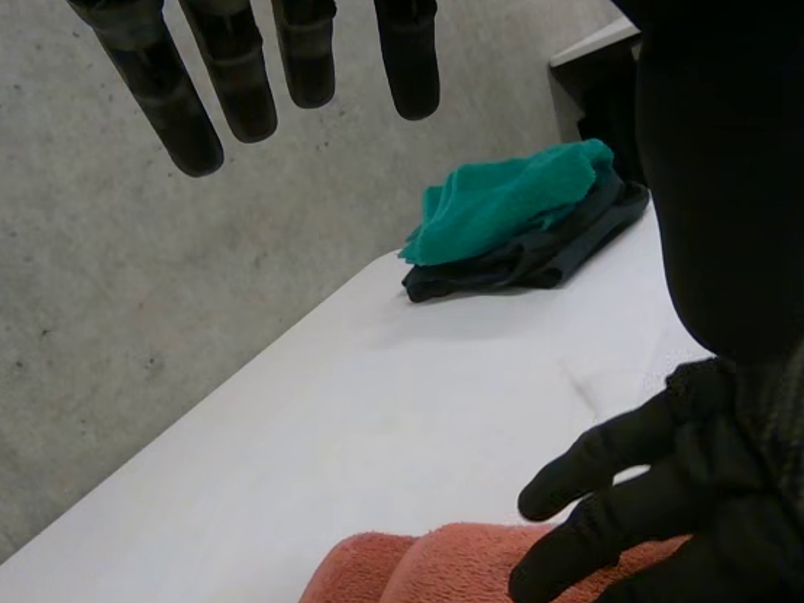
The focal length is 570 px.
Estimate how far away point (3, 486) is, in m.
0.549
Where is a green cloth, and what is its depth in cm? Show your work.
Location: (487, 203)
Opposite edges: (417, 228), (611, 163)
Size in the image = √((611 − 417)² + (228 − 163)²) = 205 px
Actual size ≈ 22.8 cm
Depth = focal length × actual size ÷ size in the image = 570 × 22.8 ÷ 205 = 63.4 cm
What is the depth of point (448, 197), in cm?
68.6
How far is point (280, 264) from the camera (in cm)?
83.8
